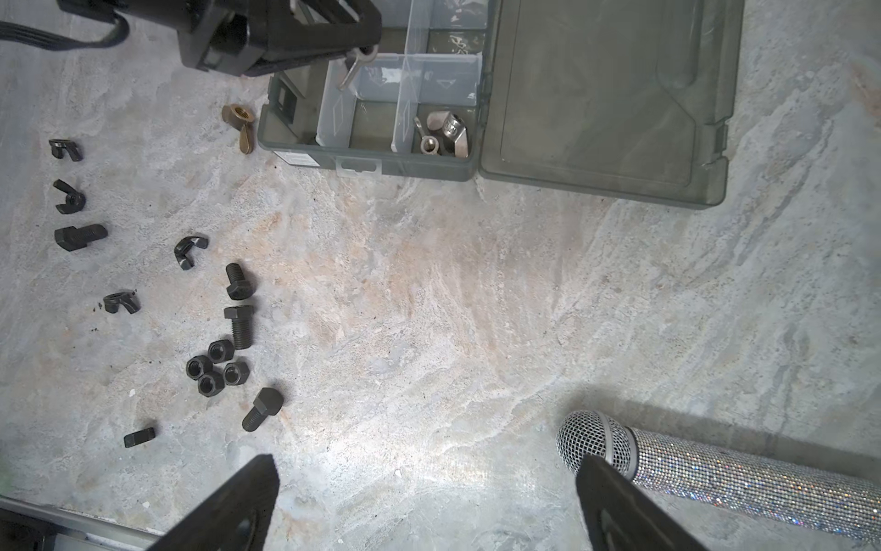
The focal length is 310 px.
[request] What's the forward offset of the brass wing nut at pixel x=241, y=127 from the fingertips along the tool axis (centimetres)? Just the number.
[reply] 31.2
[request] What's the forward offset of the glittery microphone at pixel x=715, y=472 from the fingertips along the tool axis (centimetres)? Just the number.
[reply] 7.8
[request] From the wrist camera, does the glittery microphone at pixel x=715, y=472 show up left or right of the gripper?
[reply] right
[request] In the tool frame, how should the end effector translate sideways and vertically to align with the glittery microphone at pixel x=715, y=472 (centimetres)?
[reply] right by 20.6, down by 11.4
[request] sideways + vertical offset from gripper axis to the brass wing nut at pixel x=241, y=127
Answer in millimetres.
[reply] left by 194, up by 89
